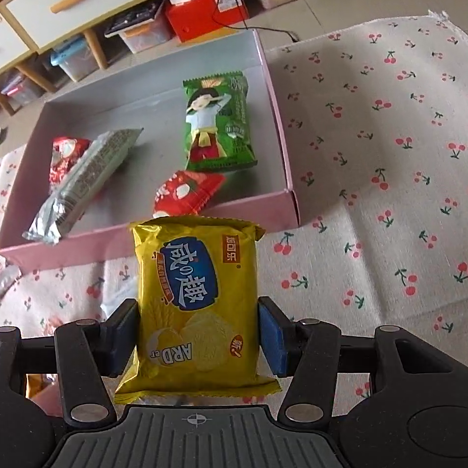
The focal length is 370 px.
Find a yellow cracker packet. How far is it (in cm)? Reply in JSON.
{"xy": [197, 343], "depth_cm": 11.3}
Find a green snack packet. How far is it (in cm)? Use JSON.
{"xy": [217, 117], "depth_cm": 26.4}
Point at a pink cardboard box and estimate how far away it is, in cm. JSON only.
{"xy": [146, 95], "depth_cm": 38.2}
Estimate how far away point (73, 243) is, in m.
0.267
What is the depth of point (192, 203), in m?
0.225
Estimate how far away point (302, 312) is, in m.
0.217
